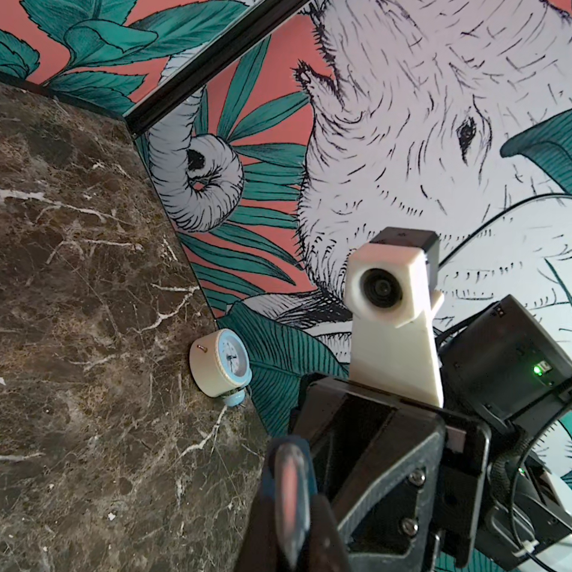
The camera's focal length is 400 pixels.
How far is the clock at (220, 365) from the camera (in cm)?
54.4
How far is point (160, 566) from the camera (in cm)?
41.4
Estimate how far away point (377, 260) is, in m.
0.18
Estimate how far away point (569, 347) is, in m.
0.59
